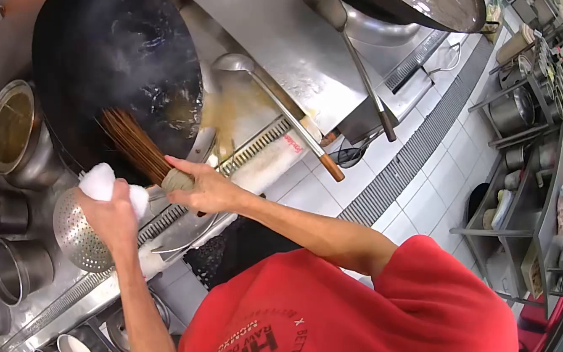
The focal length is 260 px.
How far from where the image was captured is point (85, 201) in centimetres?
28.1

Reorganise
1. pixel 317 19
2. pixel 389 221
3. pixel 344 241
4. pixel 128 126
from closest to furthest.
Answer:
pixel 344 241
pixel 128 126
pixel 317 19
pixel 389 221

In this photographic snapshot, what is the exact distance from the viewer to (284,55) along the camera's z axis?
2.332 feet

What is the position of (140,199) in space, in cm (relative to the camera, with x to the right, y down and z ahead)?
(-19.7, 3.7, 32.7)

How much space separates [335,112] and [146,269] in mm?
686

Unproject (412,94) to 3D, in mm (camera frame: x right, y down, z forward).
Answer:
(440, -253, 744)

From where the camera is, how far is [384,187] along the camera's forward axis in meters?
1.53

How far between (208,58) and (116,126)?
37.6 centimetres

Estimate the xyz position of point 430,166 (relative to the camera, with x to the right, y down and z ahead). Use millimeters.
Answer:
(1046, -42, 1585)

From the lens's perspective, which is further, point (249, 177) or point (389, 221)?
point (389, 221)

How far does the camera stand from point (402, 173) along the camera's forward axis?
156.3 centimetres

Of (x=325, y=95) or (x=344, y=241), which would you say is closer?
(x=344, y=241)

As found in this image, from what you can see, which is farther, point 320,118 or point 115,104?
point 320,118

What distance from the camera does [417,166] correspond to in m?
1.58

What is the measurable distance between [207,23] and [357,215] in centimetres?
129.3

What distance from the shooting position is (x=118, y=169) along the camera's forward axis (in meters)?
0.41

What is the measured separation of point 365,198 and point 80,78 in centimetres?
148.9

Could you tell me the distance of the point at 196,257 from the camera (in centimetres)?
132.5

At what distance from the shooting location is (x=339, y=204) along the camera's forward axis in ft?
4.88

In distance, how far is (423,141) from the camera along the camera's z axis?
5.252 ft

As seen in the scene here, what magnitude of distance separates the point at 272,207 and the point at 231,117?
0.43 metres

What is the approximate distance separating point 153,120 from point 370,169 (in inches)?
50.55

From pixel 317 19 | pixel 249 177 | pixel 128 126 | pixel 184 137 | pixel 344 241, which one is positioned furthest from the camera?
pixel 317 19
